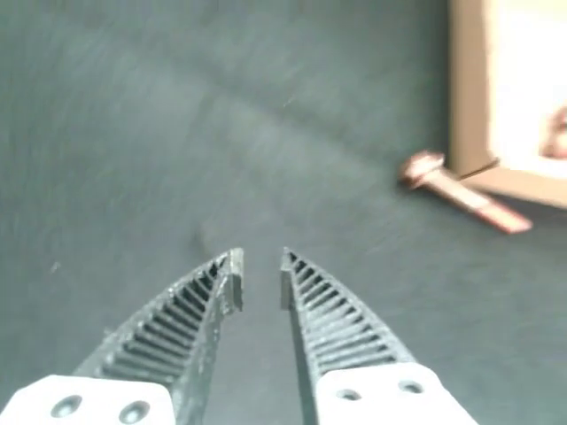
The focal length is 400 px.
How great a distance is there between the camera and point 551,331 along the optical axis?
22.5cm

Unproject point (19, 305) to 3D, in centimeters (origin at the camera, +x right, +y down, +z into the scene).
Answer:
(-11.2, 4.3, 17.7)

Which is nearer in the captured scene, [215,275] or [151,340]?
[151,340]

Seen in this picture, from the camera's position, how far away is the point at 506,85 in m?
0.258

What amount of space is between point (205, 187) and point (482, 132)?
0.490 feet

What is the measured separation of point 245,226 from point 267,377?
7.3 centimetres

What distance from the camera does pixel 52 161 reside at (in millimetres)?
196

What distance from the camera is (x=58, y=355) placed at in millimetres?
175

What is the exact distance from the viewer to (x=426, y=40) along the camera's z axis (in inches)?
10.13

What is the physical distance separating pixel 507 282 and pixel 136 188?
20.6 cm

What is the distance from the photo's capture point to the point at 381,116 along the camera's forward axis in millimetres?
237

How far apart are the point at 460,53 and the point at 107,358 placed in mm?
262

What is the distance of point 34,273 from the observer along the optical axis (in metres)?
0.182

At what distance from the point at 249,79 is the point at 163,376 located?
7.12 inches

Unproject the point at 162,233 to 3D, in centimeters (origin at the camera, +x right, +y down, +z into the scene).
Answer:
(-5.5, 1.3, 19.7)

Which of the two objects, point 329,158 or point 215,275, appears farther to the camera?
point 329,158

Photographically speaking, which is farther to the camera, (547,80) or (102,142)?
(547,80)

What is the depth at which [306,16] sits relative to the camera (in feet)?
0.805

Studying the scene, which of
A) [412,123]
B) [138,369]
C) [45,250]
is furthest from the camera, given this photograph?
[412,123]

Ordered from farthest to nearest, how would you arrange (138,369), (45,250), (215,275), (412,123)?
1. (412,123)
2. (45,250)
3. (215,275)
4. (138,369)

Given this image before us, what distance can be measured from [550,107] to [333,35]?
0.150 meters

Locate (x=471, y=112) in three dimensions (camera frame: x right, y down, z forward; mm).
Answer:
(112, -54, 231)

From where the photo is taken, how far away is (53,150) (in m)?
0.198
